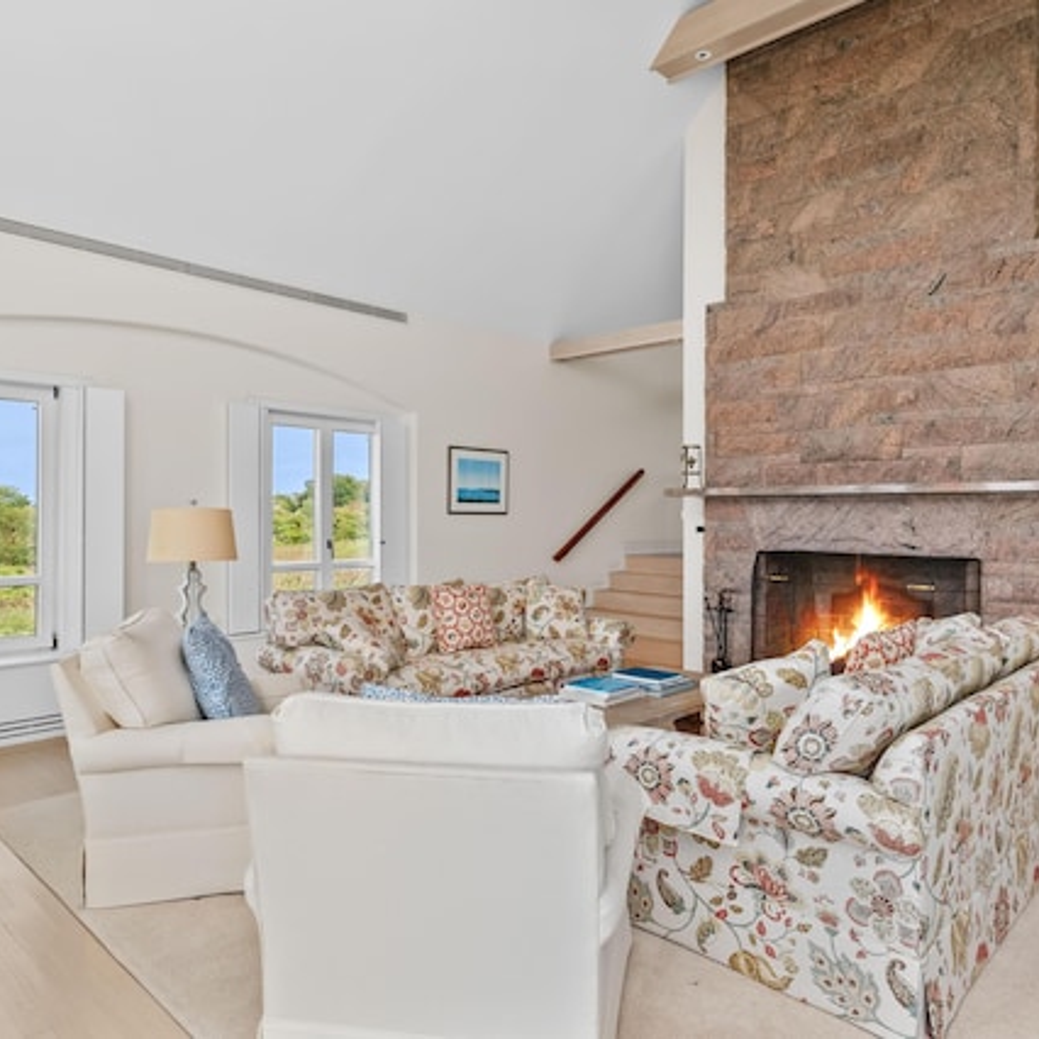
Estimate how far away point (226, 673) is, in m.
2.95
